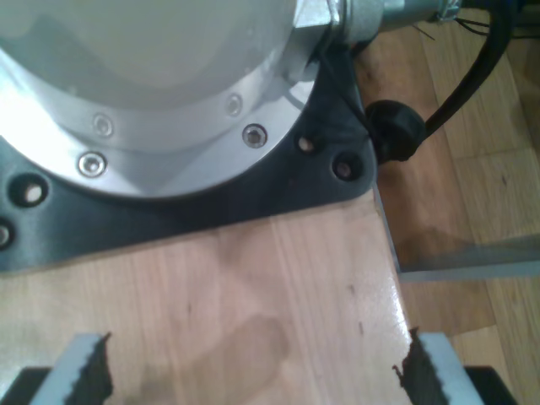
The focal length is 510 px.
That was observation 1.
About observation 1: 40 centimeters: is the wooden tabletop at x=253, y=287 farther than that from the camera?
No.

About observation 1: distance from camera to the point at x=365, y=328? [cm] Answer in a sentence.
The range from the camera to the point at x=365, y=328 is 19.4 centimeters.

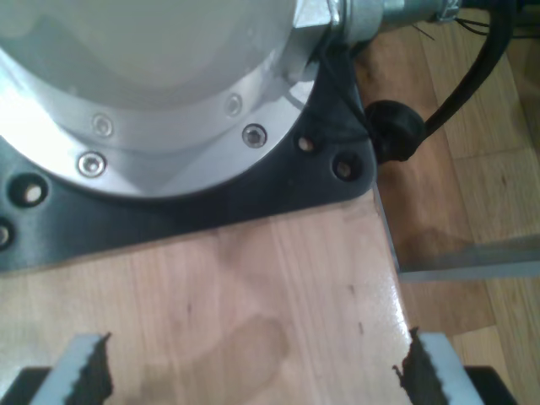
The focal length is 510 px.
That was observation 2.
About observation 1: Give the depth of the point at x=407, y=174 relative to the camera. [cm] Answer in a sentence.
The point at x=407, y=174 appears at a camera distance of 112.2 centimeters.

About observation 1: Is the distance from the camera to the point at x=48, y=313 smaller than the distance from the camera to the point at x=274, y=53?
No.

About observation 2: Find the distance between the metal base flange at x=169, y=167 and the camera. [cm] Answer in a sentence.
Along the camera's viewing axis, the metal base flange at x=169, y=167 is 17.2 centimeters out.

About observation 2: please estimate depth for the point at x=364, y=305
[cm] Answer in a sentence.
The picture puts the point at x=364, y=305 at a depth of 19.5 centimeters.

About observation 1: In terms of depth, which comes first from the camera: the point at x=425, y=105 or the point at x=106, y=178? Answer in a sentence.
Comparing the point at x=425, y=105 with the point at x=106, y=178, the nearer to the camera is the point at x=106, y=178.

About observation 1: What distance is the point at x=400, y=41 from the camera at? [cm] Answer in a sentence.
The depth of the point at x=400, y=41 is 120.0 centimeters.

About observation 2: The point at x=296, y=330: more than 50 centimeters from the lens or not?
No.

